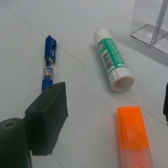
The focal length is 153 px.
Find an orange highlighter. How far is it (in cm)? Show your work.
Pixel: (133, 134)
Edges: (118, 139), (147, 135)
Apparent span = √((147 − 118)² + (139 − 135)²) = 29 px
Actual span ≈ 2.5 cm
Depth = focal length × actual span ÷ apparent span = 153 × 2.5 ÷ 29 = 13.2 cm
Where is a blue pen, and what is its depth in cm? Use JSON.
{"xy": [47, 64], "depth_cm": 19.0}
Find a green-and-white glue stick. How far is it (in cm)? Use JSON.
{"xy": [113, 59], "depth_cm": 17.3}
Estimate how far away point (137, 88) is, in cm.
17.9
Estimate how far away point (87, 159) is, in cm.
12.7
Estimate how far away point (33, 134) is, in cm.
6.7
